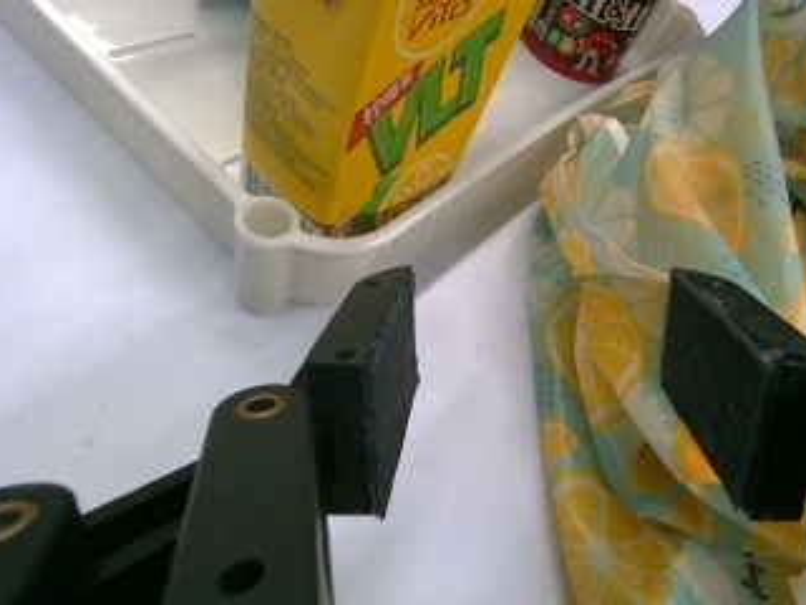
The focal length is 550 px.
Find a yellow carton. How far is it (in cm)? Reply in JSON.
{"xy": [374, 69], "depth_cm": 12.4}
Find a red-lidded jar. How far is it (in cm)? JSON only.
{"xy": [580, 31], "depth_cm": 29.5}
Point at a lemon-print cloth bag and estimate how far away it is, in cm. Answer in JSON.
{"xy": [759, 172], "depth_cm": 16.4}
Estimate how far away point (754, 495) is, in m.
0.08
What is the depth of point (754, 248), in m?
0.16
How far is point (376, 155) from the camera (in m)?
0.15
